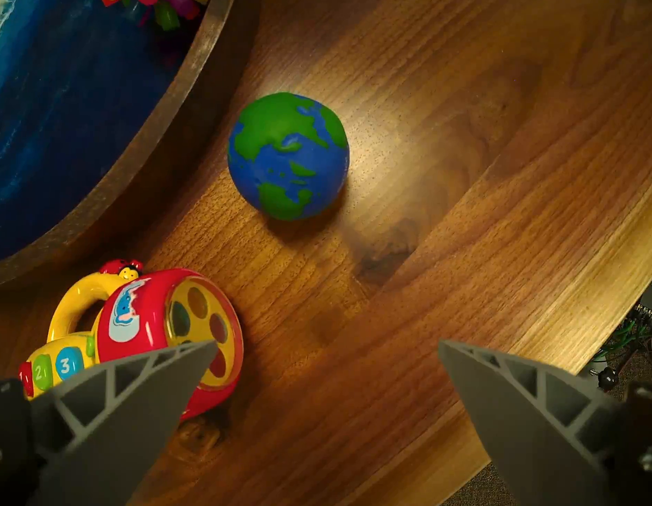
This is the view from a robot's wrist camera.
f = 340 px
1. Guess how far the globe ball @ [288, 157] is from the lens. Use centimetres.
14.9
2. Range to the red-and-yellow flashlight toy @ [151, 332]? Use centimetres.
13.9
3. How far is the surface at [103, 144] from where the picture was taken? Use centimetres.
21.0
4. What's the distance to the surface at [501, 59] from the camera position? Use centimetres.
20.3
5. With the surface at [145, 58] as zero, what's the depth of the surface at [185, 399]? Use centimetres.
-11.5
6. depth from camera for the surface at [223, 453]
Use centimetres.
21.2
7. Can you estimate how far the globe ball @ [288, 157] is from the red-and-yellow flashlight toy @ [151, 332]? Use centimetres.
9.7
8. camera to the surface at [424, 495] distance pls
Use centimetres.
20.1
